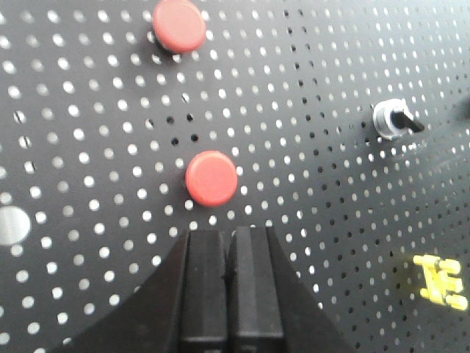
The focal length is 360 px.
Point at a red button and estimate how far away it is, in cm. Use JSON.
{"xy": [180, 24], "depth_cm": 24.7}
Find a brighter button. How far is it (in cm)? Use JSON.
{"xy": [211, 179], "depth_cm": 25.0}
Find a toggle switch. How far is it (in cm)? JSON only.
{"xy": [394, 120], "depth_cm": 33.4}
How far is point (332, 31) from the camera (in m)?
0.336
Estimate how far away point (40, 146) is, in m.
0.228
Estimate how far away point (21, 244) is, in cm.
21.7
